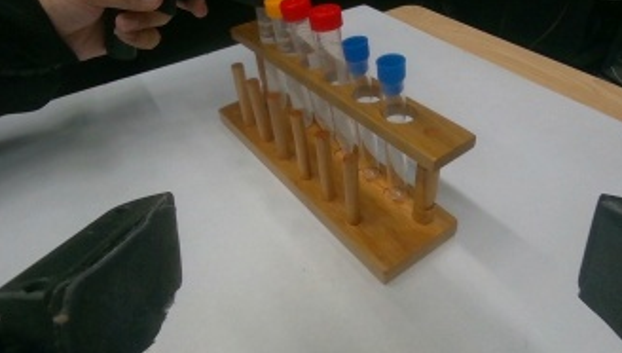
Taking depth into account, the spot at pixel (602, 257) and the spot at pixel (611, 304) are 0.9 cm apart.
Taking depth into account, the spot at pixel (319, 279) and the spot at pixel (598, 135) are 28.1 cm apart.
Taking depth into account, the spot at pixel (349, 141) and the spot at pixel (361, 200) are 5.1 cm apart.
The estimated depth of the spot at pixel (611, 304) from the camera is 7.5 cm.
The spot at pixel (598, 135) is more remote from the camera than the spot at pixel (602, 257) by 27.1 cm.
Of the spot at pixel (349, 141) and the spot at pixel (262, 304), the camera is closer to the spot at pixel (262, 304).
